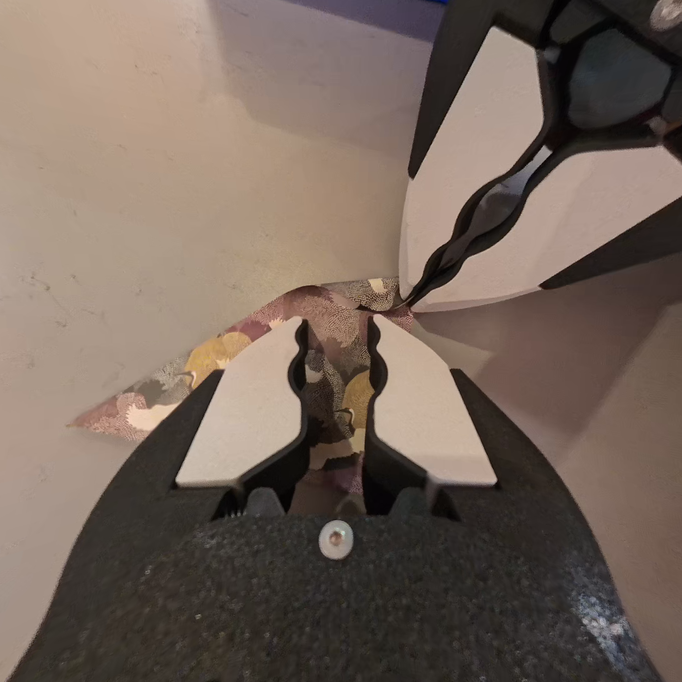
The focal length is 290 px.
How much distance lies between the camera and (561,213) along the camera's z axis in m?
0.083

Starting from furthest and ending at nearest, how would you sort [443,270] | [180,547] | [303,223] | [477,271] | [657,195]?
[303,223], [443,270], [477,271], [657,195], [180,547]

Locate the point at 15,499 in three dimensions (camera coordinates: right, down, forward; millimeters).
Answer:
(-153, 74, 134)

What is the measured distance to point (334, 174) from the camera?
0.163 m

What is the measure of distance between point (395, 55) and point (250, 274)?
0.164 m

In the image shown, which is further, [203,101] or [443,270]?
[203,101]

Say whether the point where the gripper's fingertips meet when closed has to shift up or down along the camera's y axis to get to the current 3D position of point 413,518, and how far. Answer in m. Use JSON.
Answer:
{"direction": "down", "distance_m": 0.042}

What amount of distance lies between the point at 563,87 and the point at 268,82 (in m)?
0.164

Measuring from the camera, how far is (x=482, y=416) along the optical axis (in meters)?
0.076

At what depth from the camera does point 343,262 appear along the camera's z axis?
0.504 feet

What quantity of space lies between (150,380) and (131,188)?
0.111 m

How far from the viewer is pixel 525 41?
72 millimetres

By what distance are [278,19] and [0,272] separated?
8.80 inches

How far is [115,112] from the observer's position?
0.564 feet

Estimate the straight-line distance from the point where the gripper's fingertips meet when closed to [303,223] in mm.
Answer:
60

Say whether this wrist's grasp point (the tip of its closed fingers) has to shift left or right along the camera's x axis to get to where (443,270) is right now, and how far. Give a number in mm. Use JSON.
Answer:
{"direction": "right", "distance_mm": 47}

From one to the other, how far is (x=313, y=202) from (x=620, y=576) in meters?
0.230

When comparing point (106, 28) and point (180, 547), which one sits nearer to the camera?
point (180, 547)

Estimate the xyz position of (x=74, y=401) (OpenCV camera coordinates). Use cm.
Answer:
(-13.2, 3.0, 14.2)

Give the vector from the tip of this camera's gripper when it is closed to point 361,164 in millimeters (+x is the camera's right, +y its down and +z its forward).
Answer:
(13, -91, 21)

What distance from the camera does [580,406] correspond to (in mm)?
138

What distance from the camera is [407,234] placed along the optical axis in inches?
4.61

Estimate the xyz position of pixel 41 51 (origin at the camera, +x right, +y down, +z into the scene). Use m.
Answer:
(-0.189, -0.183, 0.181)

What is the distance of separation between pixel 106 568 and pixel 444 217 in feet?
0.419

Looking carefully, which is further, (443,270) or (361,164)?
(361,164)

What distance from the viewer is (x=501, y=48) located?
0.074m

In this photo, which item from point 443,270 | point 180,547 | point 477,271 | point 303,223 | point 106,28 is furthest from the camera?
point 106,28
